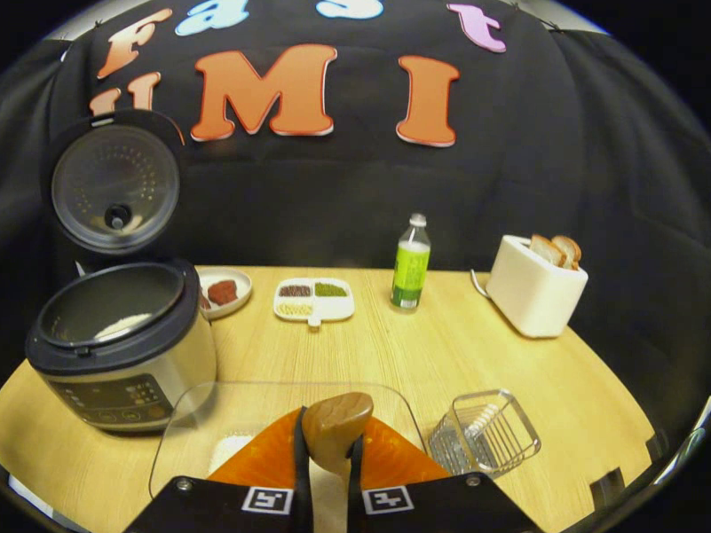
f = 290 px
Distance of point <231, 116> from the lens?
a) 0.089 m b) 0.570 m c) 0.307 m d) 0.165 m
b) 0.570 m
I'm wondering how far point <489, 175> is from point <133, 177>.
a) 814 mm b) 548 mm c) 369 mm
a) 814 mm
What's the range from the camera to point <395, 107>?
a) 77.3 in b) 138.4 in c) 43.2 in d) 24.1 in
d) 24.1 in
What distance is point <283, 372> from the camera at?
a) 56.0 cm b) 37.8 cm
b) 37.8 cm
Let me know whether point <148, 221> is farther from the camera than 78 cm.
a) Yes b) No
b) No
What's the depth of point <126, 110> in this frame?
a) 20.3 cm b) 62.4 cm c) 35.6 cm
a) 20.3 cm
